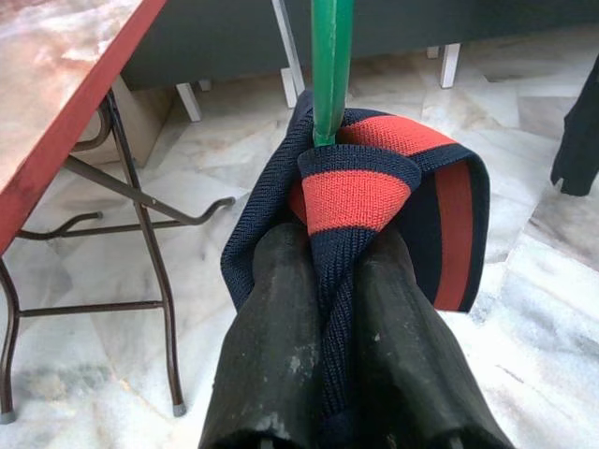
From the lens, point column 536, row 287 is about 84 centimeters away.
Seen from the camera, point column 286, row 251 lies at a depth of 7 centimeters.
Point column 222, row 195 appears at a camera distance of 118 centimeters.
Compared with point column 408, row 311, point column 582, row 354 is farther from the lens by 67 centimeters.
